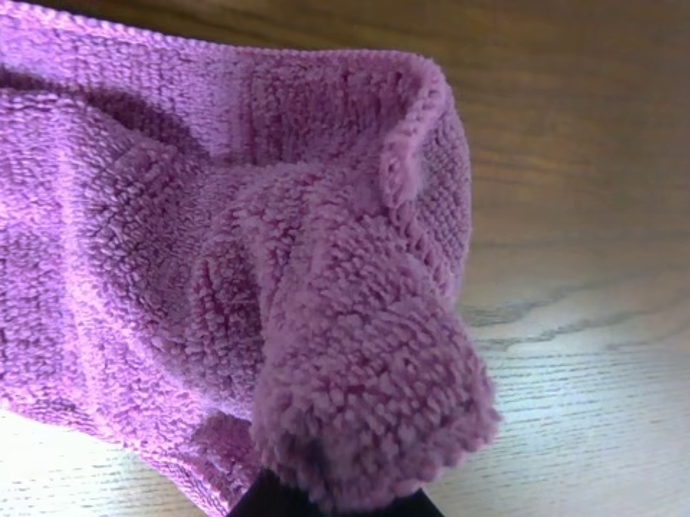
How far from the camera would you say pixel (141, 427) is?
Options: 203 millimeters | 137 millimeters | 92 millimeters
137 millimeters
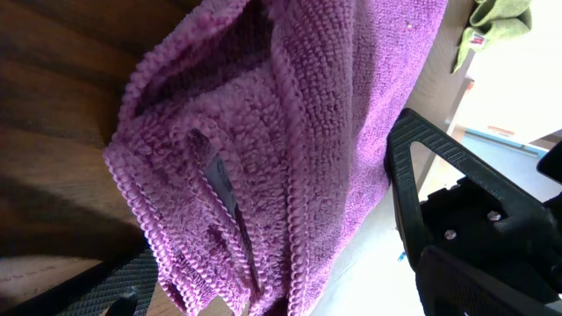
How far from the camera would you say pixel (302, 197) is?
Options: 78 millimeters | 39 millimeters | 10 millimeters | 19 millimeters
78 millimeters
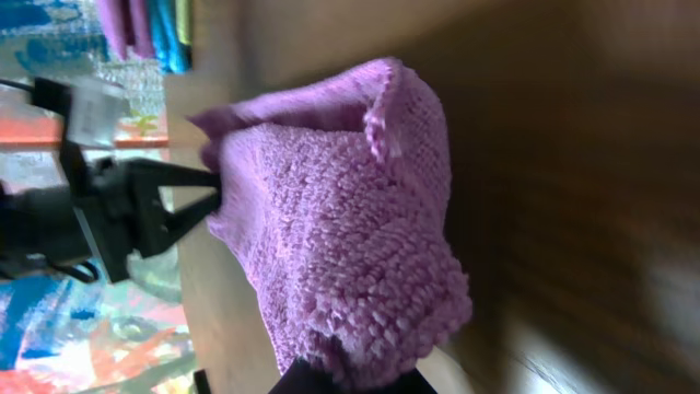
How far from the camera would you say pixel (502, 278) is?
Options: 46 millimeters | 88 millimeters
88 millimeters
